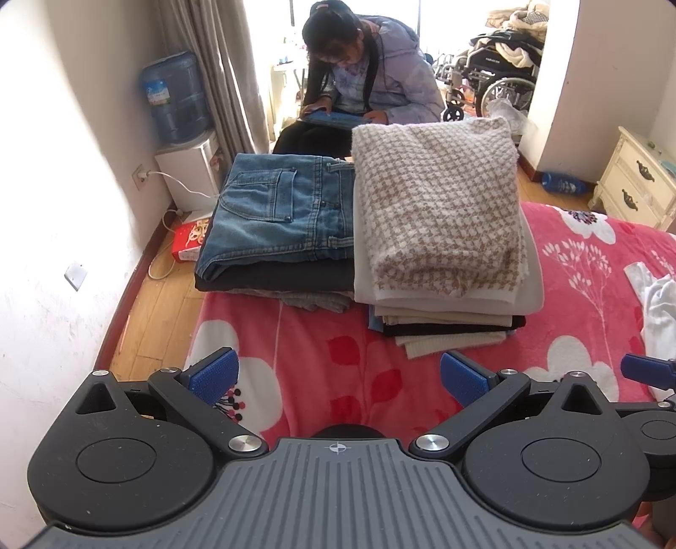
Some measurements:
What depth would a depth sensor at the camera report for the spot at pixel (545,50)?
106.2 cm
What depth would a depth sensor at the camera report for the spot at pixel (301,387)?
39.2 cm
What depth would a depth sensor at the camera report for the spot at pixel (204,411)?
7.0 cm
